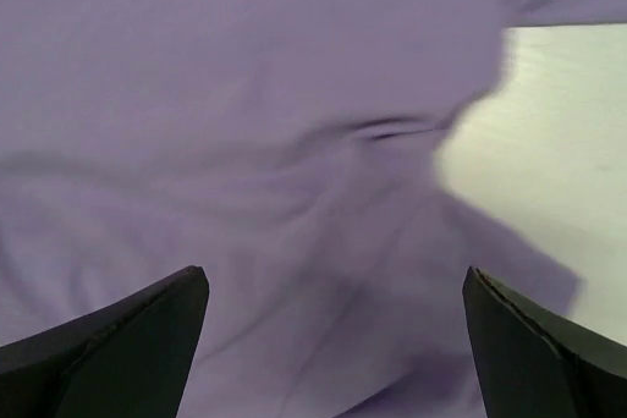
<question>How far is the cloth at column 225, row 98 laterally from where the fingertips are? Answer in centimeters.</question>
<answer>left by 6.3 cm</answer>
<question>Question for the scene: gripper goes 5 cm ahead in its facing direction — is the cloth at column 225, row 98 still beyond it?</question>
<answer>yes</answer>
